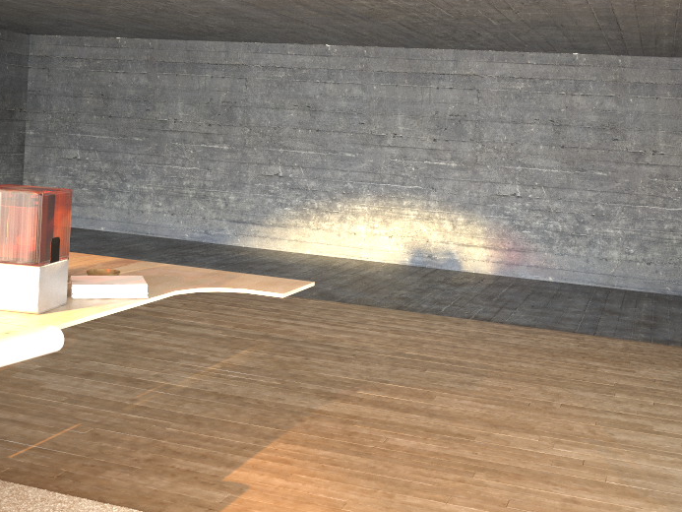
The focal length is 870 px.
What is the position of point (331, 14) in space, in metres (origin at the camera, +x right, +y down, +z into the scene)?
(-0.09, -2.15, 7.60)

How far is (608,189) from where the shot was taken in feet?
31.3

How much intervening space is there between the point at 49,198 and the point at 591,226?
7020 millimetres

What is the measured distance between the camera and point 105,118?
38.5 ft

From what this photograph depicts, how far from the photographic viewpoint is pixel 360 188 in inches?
416

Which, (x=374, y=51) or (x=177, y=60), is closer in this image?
(x=374, y=51)

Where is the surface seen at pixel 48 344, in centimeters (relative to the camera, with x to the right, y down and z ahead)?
(-98, 29, 303)

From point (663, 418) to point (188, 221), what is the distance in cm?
771

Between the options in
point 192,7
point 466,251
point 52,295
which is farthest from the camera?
point 466,251

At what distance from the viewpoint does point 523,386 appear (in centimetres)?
538

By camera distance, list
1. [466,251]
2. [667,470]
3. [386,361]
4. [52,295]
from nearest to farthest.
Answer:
[52,295] → [667,470] → [386,361] → [466,251]

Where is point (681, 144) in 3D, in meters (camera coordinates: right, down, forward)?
(3.71, -1.21, 9.22)

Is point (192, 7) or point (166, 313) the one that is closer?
point (166, 313)

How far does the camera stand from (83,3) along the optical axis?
8.09 m

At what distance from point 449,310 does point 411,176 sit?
9.18 feet

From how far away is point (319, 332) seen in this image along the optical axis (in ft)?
21.3

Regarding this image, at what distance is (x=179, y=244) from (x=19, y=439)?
703 centimetres

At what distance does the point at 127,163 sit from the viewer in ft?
38.4

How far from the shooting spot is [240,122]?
11.0m

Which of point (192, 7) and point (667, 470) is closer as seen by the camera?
point (667, 470)

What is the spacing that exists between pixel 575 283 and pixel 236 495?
692cm

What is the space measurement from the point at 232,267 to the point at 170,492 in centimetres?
603
